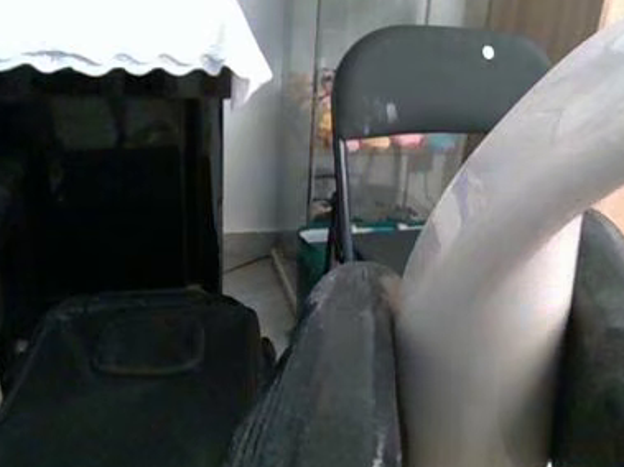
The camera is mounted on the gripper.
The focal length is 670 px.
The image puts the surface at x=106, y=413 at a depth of 38.1 inches.
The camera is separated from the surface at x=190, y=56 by 41.7 inches.
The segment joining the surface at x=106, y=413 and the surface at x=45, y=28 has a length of 22.2 inches.
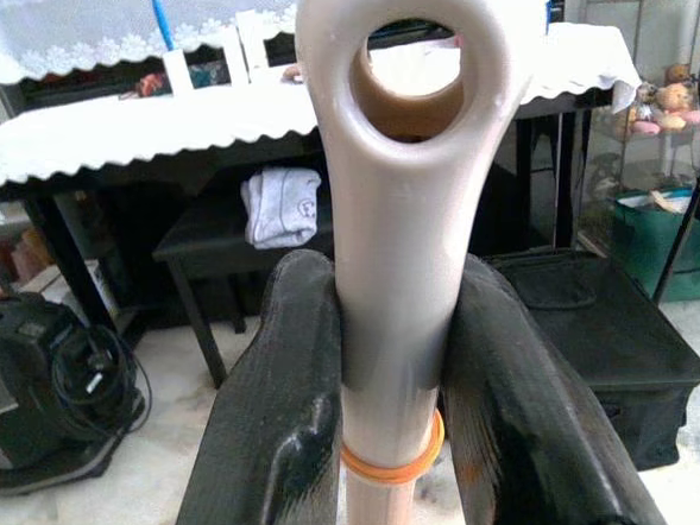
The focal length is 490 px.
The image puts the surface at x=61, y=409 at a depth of 41.0 inches.
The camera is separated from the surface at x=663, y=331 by 36.6 inches.
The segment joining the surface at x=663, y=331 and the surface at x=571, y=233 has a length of 16.9 inches.
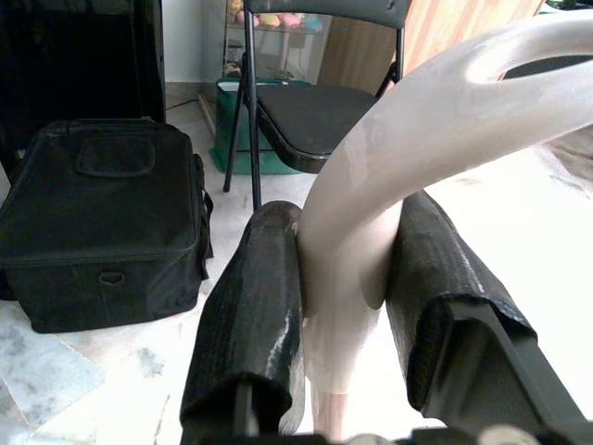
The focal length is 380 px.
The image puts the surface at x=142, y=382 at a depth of 30.0 inches.
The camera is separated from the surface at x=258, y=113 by 35.4 inches.
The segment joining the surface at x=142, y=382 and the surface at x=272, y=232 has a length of 33.0 inches.
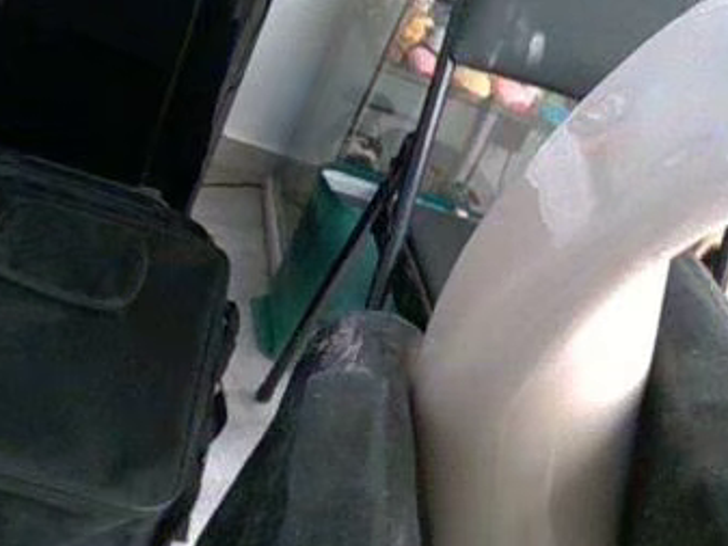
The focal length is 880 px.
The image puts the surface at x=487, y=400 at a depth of 2.8 inches.
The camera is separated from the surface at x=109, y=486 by 28.2 inches.
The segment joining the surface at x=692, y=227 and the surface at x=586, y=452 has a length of 0.8 inches.
